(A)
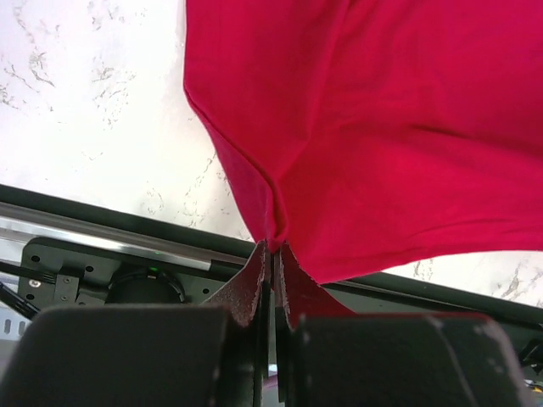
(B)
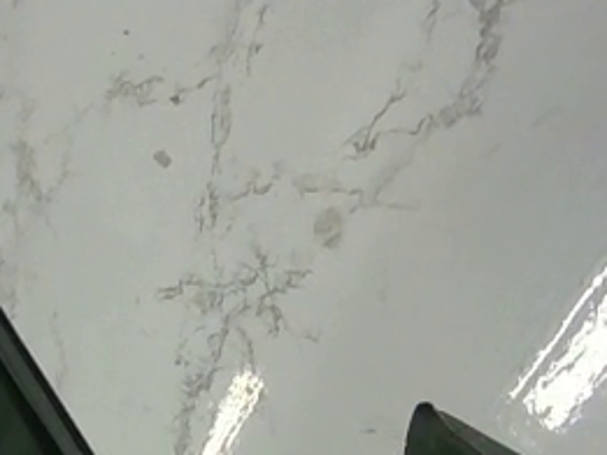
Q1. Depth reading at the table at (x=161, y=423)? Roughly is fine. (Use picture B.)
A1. 370 millimeters

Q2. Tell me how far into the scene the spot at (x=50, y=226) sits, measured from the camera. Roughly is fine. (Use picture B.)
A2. 428 millimeters

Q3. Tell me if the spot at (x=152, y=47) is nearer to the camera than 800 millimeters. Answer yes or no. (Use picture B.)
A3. yes

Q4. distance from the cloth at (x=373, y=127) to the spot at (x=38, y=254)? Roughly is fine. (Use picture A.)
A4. 291 millimeters

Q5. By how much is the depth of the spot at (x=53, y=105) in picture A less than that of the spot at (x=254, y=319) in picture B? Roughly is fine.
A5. 102 millimeters

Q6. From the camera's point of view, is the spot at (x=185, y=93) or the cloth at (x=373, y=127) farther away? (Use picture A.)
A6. the cloth at (x=373, y=127)

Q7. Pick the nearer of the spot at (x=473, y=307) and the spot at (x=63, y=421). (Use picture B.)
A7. the spot at (x=473, y=307)

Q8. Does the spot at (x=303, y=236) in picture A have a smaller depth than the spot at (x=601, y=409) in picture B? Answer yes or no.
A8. no

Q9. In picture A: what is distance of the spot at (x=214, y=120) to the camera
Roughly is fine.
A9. 241 millimeters

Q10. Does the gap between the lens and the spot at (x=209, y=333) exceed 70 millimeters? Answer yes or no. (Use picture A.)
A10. no

